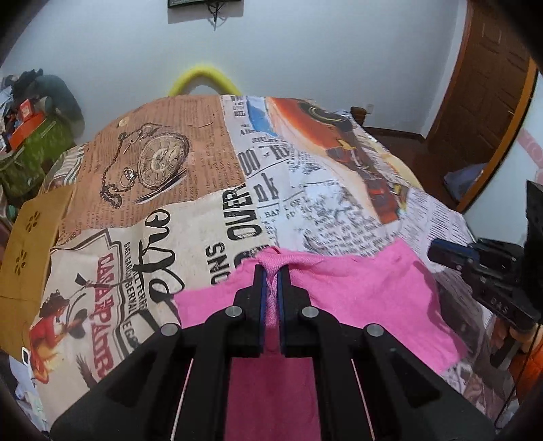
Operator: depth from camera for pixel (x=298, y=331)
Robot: It's about 69 millimeters away.
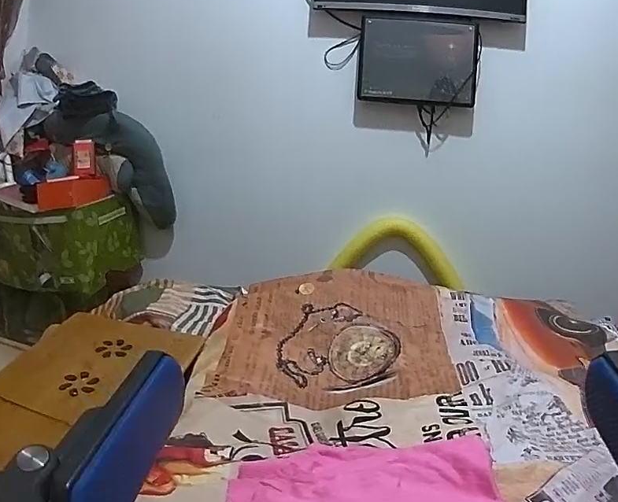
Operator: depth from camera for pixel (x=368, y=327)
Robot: It's about 900 millimeters away.
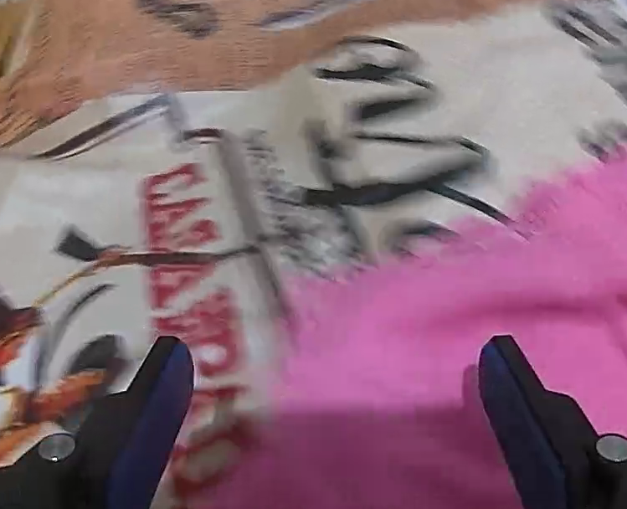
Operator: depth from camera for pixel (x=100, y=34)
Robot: It's about 311 millimeters away.
